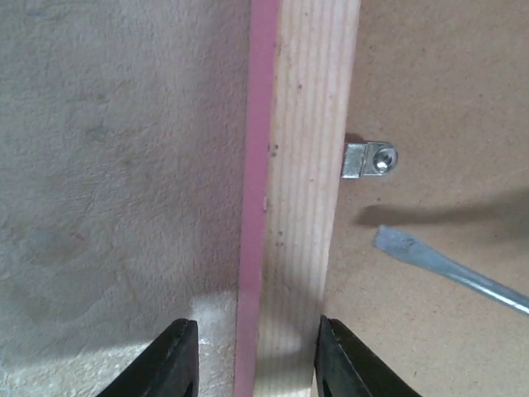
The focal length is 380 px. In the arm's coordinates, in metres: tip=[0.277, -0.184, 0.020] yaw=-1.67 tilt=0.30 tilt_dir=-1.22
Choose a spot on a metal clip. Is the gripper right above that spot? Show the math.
Metal clip: at (374, 157)
Going straight down, the gripper lands at: (257, 340)
Error right in the picture: about 0.029 m
Error up in the picture: about 0.045 m
Picture right, in the arm's axes = (cos(yaw), sin(yaw)) = (cos(-1.67), sin(-1.67)) = (-0.099, -0.995)
Picture up, in the arm's axes = (-sin(yaw), cos(yaw)) = (0.995, -0.099)
Move = error right * picture right + error up * picture up = 0.029 * (-0.099, -0.995) + 0.045 * (0.995, -0.099) = (0.042, -0.033) m
New position = tip + move = (0.277, -0.184) + (0.042, -0.033) = (0.319, -0.217) m
Distance to move = sqrt(0.042^2 + (-0.033)^2) = 0.053 m
Lined up (within 0.02 m)? 0.053 >= 0.02, so no
